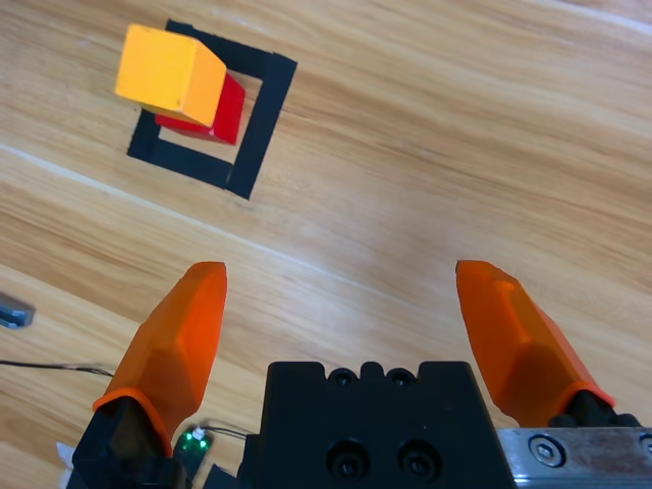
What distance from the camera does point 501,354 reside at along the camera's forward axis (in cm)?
11.0

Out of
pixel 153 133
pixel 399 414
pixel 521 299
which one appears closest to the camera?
pixel 399 414

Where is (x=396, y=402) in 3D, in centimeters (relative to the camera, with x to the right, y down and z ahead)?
(1.3, 2.8, 7.4)

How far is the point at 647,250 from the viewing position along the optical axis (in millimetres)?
257

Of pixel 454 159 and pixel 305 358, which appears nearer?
pixel 454 159

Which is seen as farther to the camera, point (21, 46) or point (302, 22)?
point (21, 46)

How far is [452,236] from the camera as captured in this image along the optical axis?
27.2 cm

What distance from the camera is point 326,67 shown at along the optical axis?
0.28m

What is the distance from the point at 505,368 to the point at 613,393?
224 millimetres

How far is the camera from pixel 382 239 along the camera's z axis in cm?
27.9

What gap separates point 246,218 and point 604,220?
0.24 meters

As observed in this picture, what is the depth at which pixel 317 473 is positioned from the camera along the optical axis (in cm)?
6.3

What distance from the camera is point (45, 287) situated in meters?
0.32

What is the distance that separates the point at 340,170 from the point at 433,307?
0.12 meters

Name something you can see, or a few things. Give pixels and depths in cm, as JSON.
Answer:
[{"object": "red cube", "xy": [226, 109], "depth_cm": 25.8}, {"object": "yellow cube", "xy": [170, 74], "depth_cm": 20.8}]

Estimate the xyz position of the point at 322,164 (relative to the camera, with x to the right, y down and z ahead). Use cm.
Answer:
(-0.2, -6.2, 28.0)

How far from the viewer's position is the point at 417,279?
0.911ft

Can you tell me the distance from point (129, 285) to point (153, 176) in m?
0.09
